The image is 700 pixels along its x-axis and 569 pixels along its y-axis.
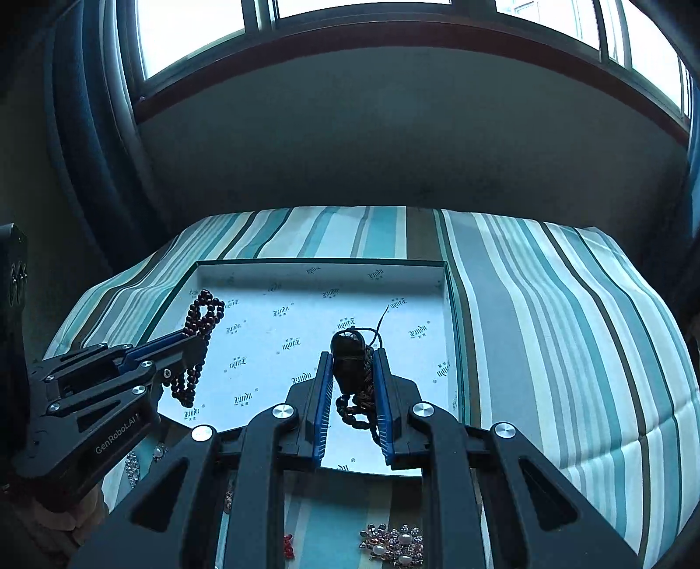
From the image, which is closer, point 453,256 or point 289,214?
point 453,256

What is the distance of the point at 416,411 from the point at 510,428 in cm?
3.2

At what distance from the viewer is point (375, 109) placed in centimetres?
52.4

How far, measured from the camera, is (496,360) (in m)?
0.216

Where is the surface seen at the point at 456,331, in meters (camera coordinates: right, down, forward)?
(0.084, 0.032, 0.210)

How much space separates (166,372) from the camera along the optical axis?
0.113 meters

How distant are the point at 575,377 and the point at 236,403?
1.056 feet

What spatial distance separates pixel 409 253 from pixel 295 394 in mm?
299

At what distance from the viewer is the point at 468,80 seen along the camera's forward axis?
429 mm

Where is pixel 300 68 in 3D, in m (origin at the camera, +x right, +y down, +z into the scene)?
(-0.128, -0.536, 0.457)

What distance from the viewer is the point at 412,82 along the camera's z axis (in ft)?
1.510

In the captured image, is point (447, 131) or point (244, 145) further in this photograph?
point (244, 145)

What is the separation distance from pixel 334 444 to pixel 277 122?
70.0 cm

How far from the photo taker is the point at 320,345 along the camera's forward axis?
0.824 ft

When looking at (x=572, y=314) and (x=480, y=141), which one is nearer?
(x=572, y=314)

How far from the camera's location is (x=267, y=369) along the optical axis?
0.775ft

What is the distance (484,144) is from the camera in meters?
0.535
